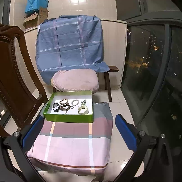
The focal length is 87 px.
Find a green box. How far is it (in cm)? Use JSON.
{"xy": [67, 117], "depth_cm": 43.3}
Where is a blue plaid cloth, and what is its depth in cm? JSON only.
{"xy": [70, 43], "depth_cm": 102.3}
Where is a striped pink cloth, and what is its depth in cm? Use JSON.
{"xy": [72, 138], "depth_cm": 38.1}
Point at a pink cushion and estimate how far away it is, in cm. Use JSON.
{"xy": [75, 81], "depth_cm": 68.7}
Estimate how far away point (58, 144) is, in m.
0.35
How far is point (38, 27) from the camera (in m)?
0.90
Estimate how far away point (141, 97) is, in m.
0.78
